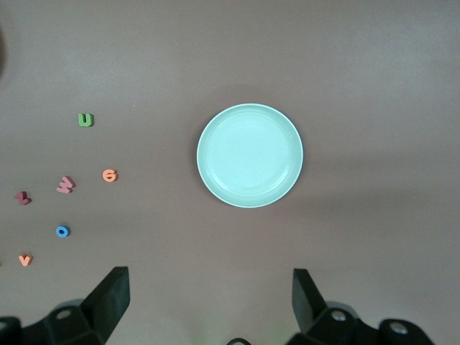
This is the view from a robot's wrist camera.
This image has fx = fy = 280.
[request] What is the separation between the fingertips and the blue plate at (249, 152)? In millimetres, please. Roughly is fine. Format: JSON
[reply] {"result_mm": 390}
